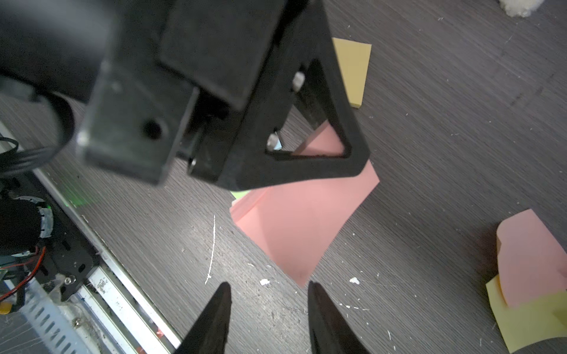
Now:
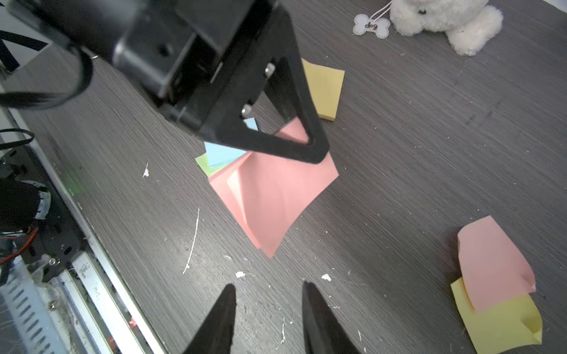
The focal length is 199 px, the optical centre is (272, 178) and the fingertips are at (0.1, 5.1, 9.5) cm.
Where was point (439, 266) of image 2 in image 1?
[473, 264]
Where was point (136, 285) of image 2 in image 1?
[159, 297]
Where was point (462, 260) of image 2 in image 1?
[500, 259]
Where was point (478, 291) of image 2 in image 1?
[513, 288]
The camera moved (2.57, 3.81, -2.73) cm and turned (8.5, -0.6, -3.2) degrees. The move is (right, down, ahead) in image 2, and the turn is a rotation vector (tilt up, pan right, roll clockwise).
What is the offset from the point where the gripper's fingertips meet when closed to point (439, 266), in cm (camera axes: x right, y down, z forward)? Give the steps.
In image 1: (473, 264)
Lens distortion: small
Without the rotation = (473, 264) rotated by (-8.5, 0.6, 3.2) degrees = (488, 316)
Parallax in y = 316 - 266 = 50 px
Pixels from centre = 316 - 178 = 138 px
Depth = (focal length * move down - pixels from centre * move ahead) / parallax = (199 * 3.81 - 138 * (-2.73)) / 50 = (758.19 - (-376.74)) / 50 = 1134.93 / 50 = 22.7 cm
Right of the camera ~ 19.1 cm
Down from the camera ~ 9.4 cm
Offset = (right, down, depth) - fingertips = (19.1, 9.4, 22.7) - (0.1, 5.1, 9.5) = (19.0, 4.3, 13.2) cm
Between the fingers? no
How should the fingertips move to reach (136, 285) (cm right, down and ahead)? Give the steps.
In image 1: (159, 297)
Lens distortion: small
Without the rotation = (159, 297) rotated by (-8.5, 0.6, 3.2) degrees = (142, 333)
Parallax in y = 333 - 285 = 48 px
Pixels from centre = 333 - 178 = 155 px
Depth = (focal length * move down - pixels from centre * move ahead) / parallax = (199 * 3.81 - 155 * (-2.73)) / 48 = (758.19 - (-423.15)) / 48 = 1181.34 / 48 = 24.6 cm
Right of the camera ~ -16.8 cm
Down from the camera ~ 12.3 cm
Offset = (right, down, depth) - fingertips = (-16.8, 12.3, 24.6) - (0.1, 5.1, 9.5) = (-16.9, 7.2, 15.1) cm
Between the fingers? no
